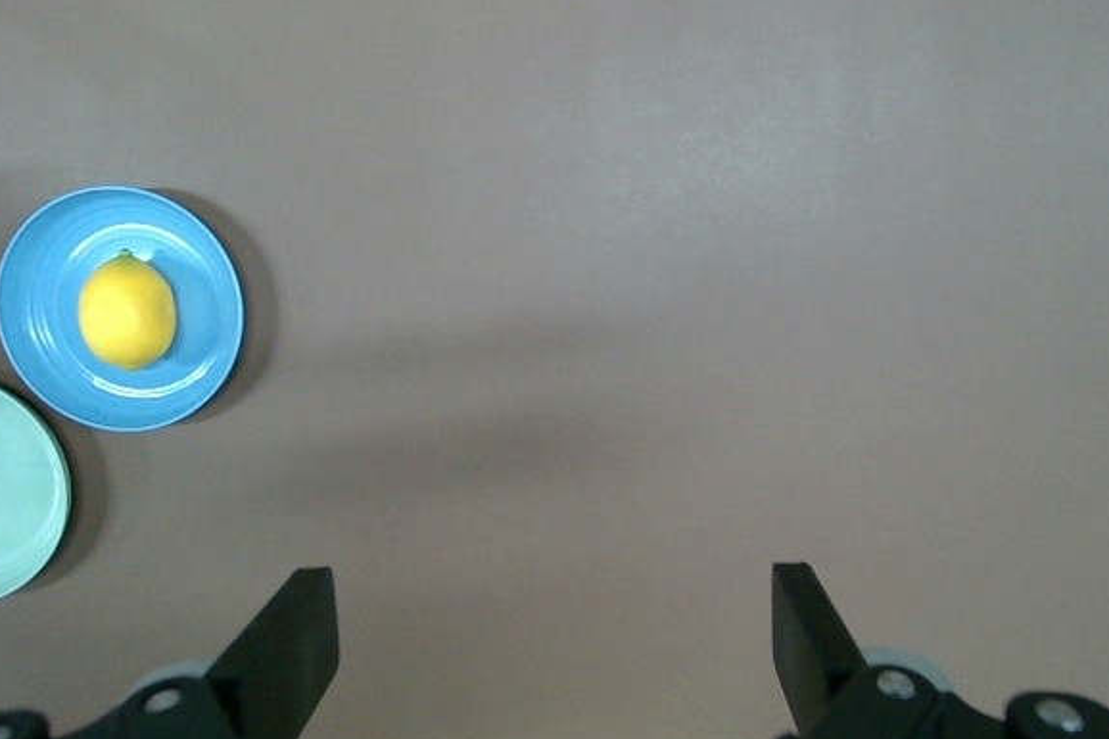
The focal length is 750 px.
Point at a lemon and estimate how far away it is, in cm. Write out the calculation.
Location: (129, 313)
Edges: (90, 276), (166, 352)
Apparent size = sqrt((166 - 90)^2 + (352 - 276)^2) = 107 px
Physical size ≈ 7.7 cm
Distance = focal length * physical size / apparent size = 750 * 7.7 / 107 = 54.0 cm
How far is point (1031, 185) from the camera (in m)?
0.598
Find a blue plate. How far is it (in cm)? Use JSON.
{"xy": [204, 359], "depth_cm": 60.5}
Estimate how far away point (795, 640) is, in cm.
13.1
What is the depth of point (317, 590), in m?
0.140
